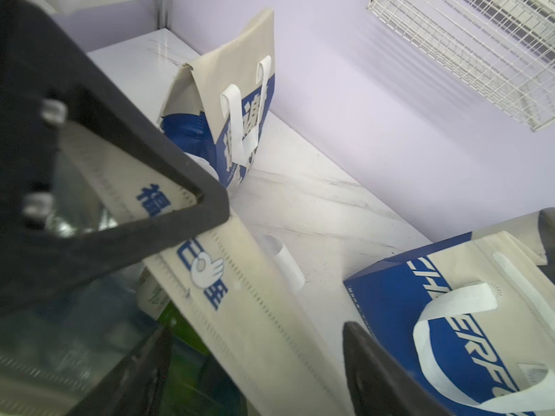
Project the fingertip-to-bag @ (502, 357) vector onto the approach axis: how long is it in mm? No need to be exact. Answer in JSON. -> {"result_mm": 102}
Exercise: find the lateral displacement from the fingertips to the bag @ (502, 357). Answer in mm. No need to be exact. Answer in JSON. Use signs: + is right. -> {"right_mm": 278}
